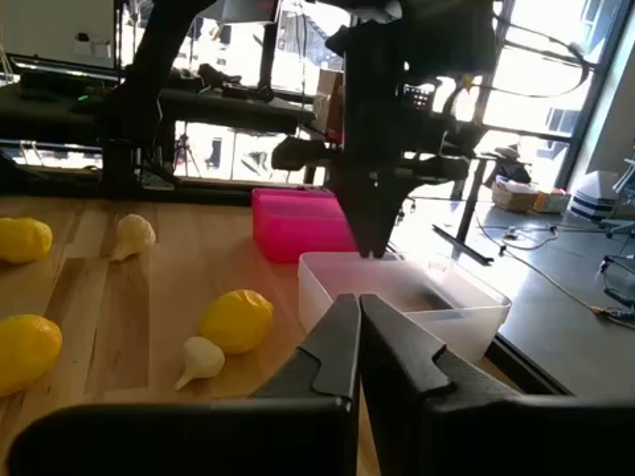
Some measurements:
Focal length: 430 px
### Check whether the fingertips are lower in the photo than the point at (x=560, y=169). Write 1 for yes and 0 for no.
1

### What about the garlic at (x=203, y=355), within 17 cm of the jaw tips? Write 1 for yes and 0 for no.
0

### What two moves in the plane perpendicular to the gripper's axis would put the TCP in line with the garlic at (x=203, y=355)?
left by 10.4 cm and down by 14.3 cm

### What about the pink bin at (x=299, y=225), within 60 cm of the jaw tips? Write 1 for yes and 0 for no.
1

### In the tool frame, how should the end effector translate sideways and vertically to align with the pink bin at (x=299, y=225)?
left by 4.2 cm and down by 12.1 cm

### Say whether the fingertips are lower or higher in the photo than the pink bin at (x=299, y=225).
lower

